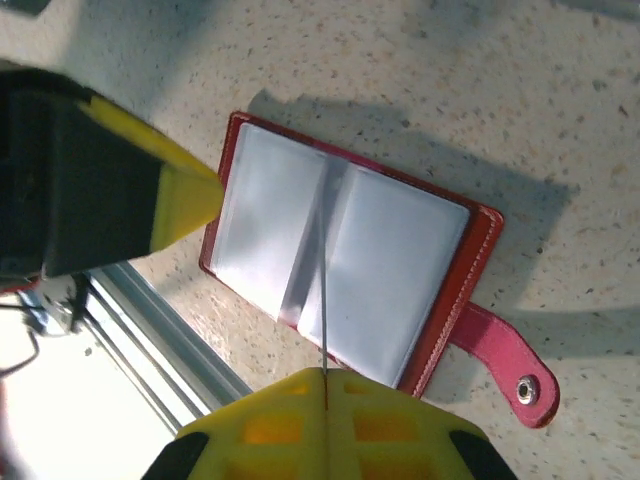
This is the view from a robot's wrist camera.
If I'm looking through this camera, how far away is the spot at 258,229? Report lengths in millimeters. 220
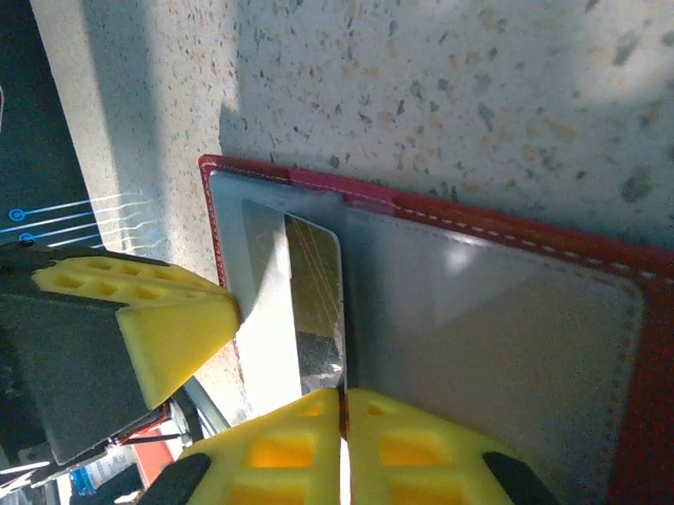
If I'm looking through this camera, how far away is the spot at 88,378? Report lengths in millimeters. 122
